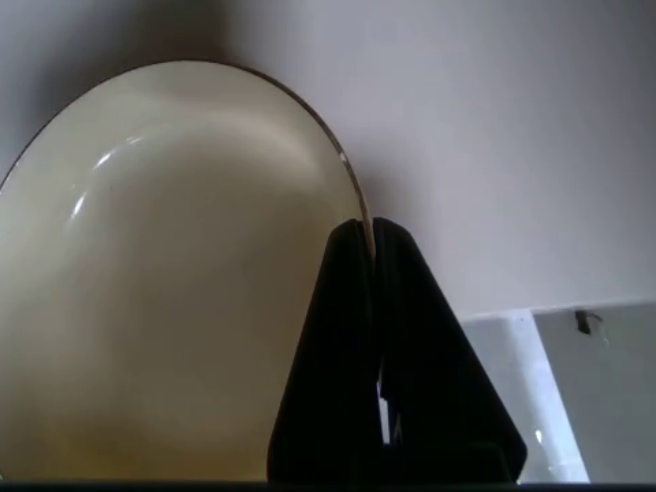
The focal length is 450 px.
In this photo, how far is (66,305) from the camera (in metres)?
0.181

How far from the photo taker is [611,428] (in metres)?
0.356

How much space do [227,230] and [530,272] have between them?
0.122 m

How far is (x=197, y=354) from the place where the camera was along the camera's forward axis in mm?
177

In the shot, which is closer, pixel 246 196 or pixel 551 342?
pixel 246 196

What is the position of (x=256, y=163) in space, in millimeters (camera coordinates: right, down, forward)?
(-27, -31, 170)

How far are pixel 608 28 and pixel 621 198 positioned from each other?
0.068 meters

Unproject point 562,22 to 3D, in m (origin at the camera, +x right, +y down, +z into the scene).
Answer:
(0.094, -0.089, 0.176)

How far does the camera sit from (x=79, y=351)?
0.179 metres

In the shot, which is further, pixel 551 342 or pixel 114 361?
pixel 551 342

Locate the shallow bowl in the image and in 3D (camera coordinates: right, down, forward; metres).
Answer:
(160,274), at (-0.068, 0.011, 0.182)

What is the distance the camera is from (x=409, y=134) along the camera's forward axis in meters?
0.181

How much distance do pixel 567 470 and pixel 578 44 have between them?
21.60 inches

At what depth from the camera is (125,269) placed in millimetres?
184

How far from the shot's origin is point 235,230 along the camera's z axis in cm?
17.6

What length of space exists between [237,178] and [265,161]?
0.014 metres

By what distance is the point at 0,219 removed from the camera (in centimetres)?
17.4
